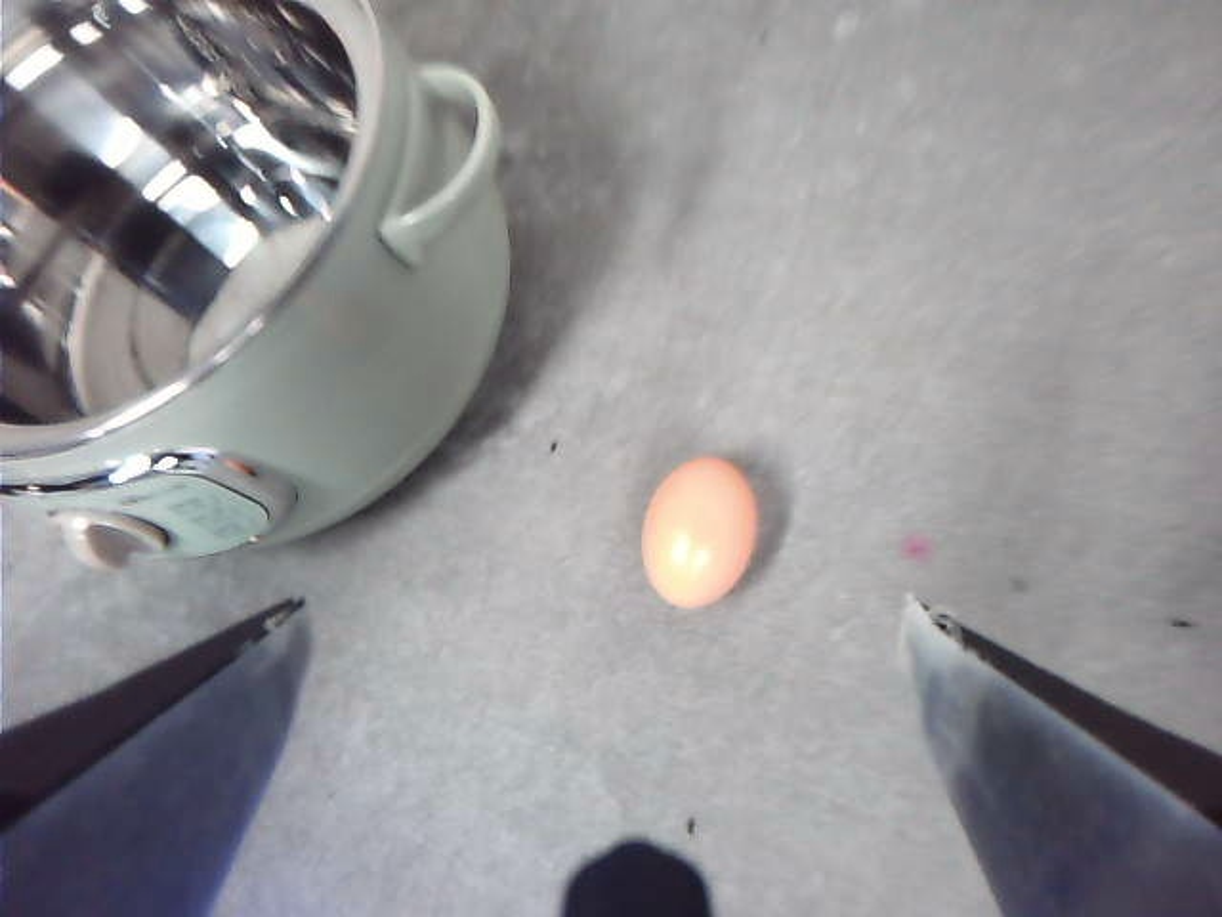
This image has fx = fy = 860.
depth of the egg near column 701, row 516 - 31.9 centimeters
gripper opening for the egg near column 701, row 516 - 4.3 centimeters
